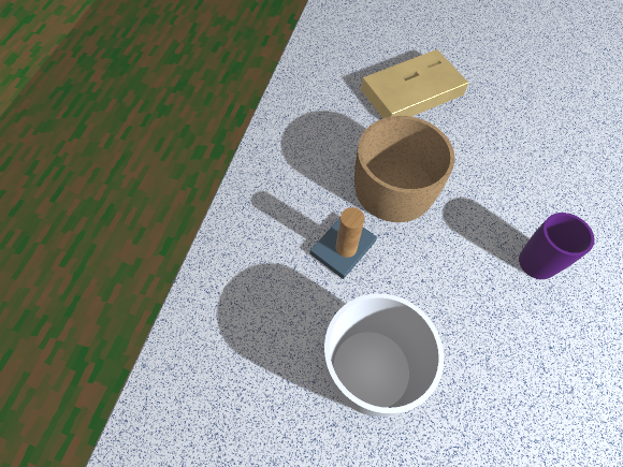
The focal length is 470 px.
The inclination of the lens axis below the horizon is 63°.
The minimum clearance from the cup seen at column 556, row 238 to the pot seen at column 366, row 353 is 6.1 inches.
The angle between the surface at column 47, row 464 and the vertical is 90°.
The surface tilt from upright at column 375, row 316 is 7°.
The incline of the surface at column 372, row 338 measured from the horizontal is 1°.
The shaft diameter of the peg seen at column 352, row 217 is 0.9 inches.
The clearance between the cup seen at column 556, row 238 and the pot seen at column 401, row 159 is 4.1 inches.
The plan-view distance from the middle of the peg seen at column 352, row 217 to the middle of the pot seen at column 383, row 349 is 5.2 inches.
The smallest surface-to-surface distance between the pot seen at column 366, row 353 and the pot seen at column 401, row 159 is 4.7 inches.
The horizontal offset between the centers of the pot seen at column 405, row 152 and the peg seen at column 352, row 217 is 4.2 inches.
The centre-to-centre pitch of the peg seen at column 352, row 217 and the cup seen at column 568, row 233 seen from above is 8.5 inches.
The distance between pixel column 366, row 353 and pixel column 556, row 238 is 9.6 inches.
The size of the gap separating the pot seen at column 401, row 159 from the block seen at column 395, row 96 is 1.9 inches.
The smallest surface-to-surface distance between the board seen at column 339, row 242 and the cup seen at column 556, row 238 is 6.3 inches.
